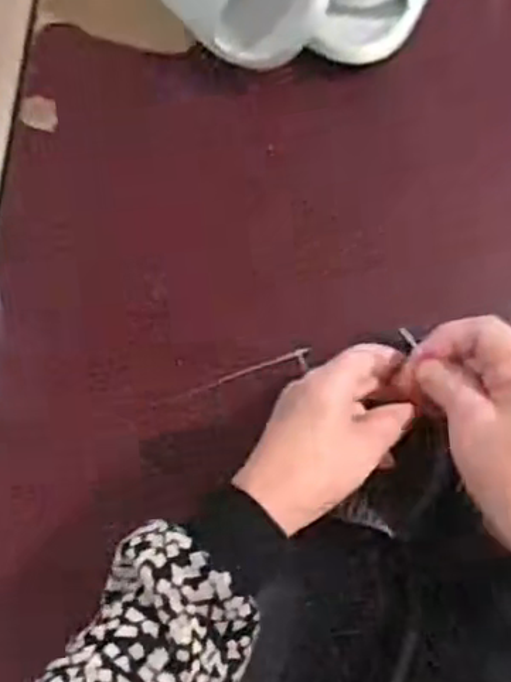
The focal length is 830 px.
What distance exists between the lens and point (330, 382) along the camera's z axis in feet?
1.499

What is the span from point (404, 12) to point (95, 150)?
0.251 metres

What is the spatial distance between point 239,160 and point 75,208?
138mm

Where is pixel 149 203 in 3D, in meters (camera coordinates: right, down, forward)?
(-0.087, -0.109, 0.693)

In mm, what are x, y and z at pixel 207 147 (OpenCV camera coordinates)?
(-41, -151, 698)

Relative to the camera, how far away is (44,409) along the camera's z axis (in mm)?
648

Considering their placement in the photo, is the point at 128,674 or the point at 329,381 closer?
the point at 128,674

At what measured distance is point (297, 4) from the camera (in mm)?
627

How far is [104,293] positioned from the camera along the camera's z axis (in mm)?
681

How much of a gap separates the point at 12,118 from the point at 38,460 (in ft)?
0.900

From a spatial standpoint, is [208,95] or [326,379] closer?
[326,379]

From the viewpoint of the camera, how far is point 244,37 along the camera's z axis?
2.121 ft

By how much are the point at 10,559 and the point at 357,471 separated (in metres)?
0.309

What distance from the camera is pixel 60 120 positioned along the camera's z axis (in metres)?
0.686

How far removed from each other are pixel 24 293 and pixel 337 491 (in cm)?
33.4

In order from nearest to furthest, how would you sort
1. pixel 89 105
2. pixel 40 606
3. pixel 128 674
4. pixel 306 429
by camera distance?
pixel 128 674, pixel 306 429, pixel 40 606, pixel 89 105

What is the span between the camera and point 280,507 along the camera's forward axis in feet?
1.386

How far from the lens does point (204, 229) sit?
707 mm

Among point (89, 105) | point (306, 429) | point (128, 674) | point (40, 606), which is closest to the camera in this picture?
point (128, 674)

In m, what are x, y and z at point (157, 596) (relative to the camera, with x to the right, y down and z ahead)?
(-0.047, 0.123, 0.386)

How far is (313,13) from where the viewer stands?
630 mm

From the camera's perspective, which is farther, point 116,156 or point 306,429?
point 116,156

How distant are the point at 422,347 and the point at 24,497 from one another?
1.085ft
